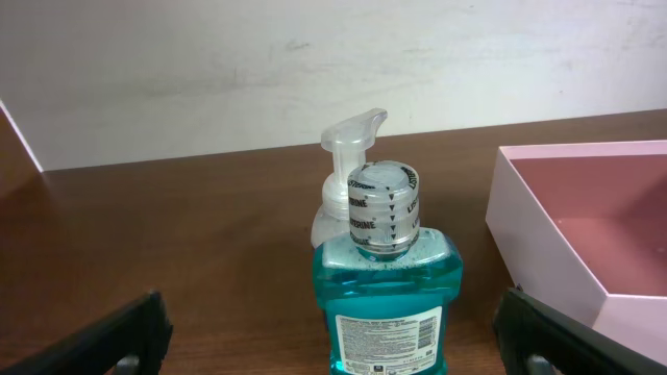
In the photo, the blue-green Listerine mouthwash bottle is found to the right of the gripper.
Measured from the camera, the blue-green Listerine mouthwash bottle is 15.6 cm away.
